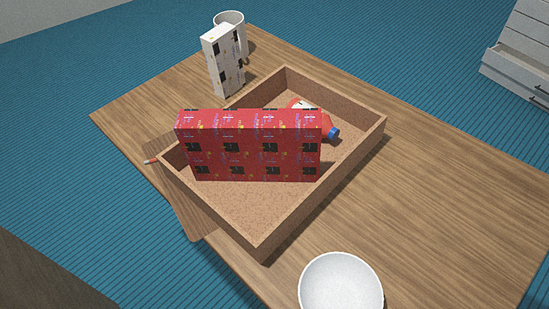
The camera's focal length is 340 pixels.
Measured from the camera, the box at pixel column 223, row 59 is 837 millimetres away.
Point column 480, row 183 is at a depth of 703 millimetres.
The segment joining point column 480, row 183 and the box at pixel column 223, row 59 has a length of 635 millimetres.
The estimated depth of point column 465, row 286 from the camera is 580 millimetres.
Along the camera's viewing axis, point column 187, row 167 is 777 millimetres out.
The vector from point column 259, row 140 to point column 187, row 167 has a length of 232 millimetres.
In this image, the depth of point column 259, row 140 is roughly 630 millimetres.
